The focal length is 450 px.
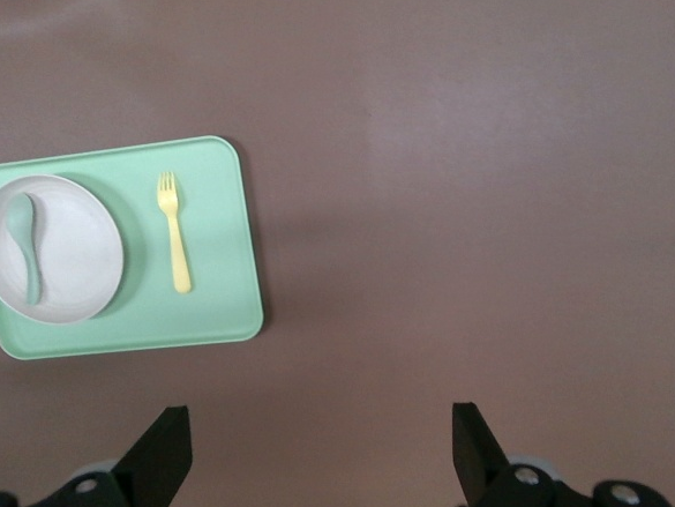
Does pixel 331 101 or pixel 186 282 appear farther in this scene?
pixel 186 282

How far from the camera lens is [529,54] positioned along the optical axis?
0.503 m

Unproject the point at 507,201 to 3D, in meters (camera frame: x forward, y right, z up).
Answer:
(0.537, 0.207, 0.063)

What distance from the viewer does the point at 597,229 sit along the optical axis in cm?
53.2

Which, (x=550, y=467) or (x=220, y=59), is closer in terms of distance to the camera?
(x=220, y=59)

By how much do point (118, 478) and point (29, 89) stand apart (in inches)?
24.59

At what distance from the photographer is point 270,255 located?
58.0 centimetres

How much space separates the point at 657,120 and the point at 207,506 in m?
0.788

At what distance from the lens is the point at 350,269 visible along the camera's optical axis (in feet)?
1.880

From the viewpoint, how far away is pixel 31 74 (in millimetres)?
567

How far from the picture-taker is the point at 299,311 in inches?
23.25

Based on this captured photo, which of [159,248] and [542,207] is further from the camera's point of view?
[159,248]

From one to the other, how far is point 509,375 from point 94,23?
2.247ft

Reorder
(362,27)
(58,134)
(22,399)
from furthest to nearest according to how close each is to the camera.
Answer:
(22,399), (58,134), (362,27)

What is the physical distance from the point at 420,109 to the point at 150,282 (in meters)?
0.412

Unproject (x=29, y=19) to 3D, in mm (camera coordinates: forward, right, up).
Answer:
(553, -379, 288)

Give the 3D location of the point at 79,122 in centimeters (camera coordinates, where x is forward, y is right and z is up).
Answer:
(57.2, -32.9, 16.6)

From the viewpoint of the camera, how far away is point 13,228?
22.74 inches

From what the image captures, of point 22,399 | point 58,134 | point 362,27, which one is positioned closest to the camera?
point 362,27

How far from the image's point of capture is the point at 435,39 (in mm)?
510

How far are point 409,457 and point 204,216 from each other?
0.427 meters

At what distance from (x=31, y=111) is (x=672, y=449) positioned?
3.094 feet

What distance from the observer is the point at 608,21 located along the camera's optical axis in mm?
487
